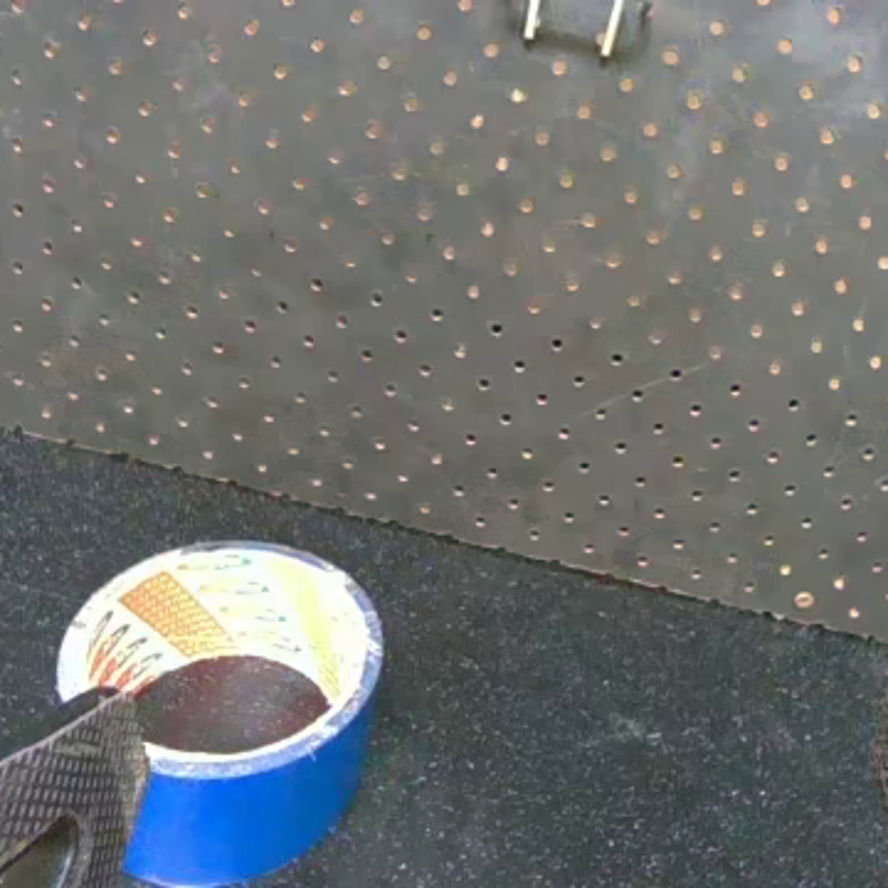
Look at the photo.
Which sideways direction, as seen in the image, moves the gripper toward the tape roll seen at (223, 600)?
Answer:
left
Seen in the photo, is the pegboard seen at (775, 316) positioned left or right of the tape roll seen at (223, 600)?
Answer:
right
Regarding the picture, is the tape roll seen at (223, 600) down or up from the pegboard seen at (775, 316)?
Answer:
down
